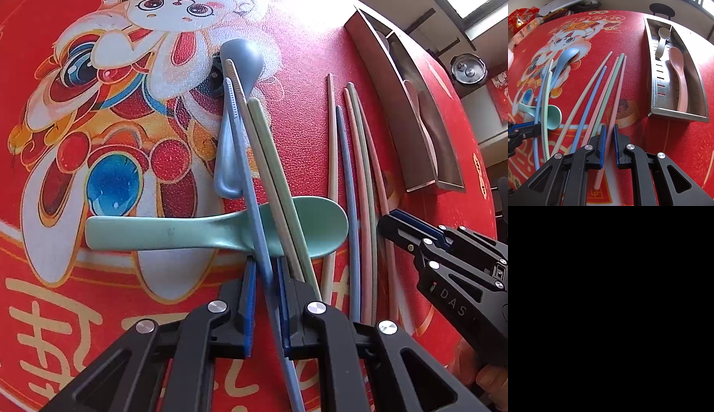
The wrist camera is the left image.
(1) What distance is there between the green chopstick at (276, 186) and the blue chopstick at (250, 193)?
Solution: 1.5 cm
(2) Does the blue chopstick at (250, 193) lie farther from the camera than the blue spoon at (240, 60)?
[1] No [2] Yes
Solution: [1]
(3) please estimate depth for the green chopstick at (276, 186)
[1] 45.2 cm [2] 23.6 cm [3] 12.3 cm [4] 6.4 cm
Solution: [3]
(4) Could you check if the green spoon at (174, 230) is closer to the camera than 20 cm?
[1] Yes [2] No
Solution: [1]
